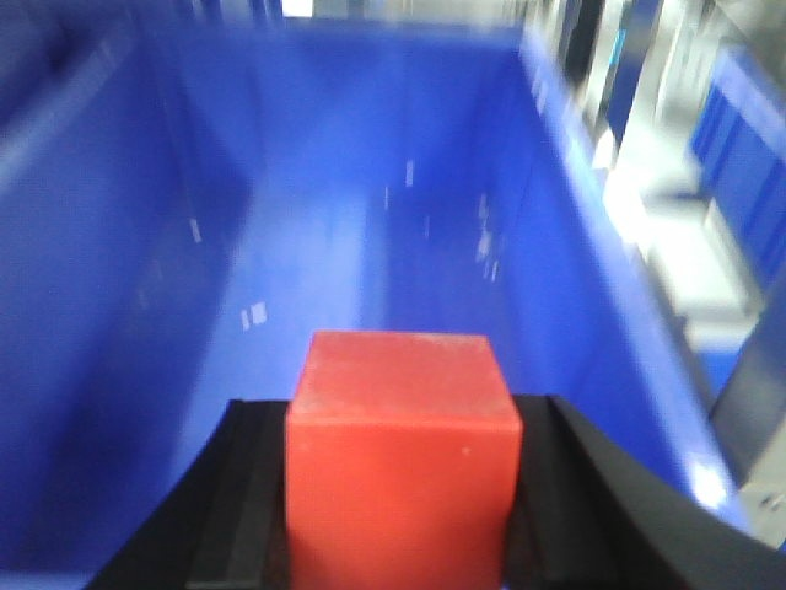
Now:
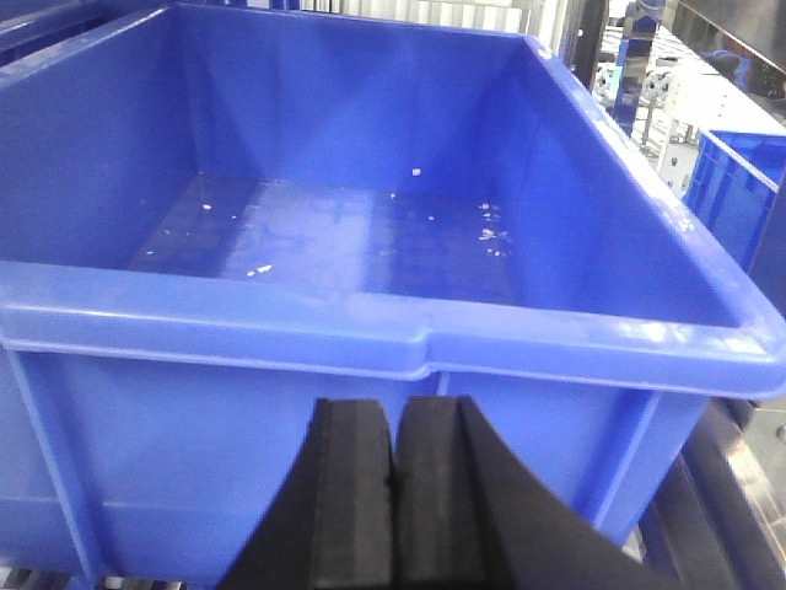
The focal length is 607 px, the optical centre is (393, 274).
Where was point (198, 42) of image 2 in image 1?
[169, 58]
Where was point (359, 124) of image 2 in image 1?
[347, 132]
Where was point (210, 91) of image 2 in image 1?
[188, 107]
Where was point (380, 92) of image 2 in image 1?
[367, 100]
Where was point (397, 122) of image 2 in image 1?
[386, 128]
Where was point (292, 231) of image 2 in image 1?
[286, 259]
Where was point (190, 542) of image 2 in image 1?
out of view
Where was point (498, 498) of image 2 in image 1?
on the gripper
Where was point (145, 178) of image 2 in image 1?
[131, 224]
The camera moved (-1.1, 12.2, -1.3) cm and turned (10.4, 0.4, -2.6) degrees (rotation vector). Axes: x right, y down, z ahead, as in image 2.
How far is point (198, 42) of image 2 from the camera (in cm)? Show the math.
Match in image 1: (169, 58)
Lens distortion: small
Without the rotation = (169, 58) rotated by (-10.4, -0.4, 2.6) degrees = (182, 166)
Disparity in y = 166 - 42 = 124 px
Pixels from centre = 166 - 274 = -108 px
Depth = (focal length · move down - pixels from centre · move ahead) / disparity = (607 · 12.2 - (-108) · (-1.3)) / 124 = (7405.4 - 140.4) / 124 = 7265 / 124 = 58.6 cm
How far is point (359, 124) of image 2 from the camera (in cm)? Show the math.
Match in image 1: (347, 132)
Lens distortion: small
Without the rotation = (347, 132) rotated by (-10.4, -0.4, 2.6) degrees = (348, 243)
Disparity in y = 243 - 124 = 119 px
Pixels from centre = 243 - 274 = -31 px
Depth = (focal length · move down - pixels from centre · move ahead) / disparity = (607 · 12.2 - (-31) · (-1.3)) / 119 = (7405.4 - 40.3) / 119 = 7365.1 / 119 = 61.9 cm
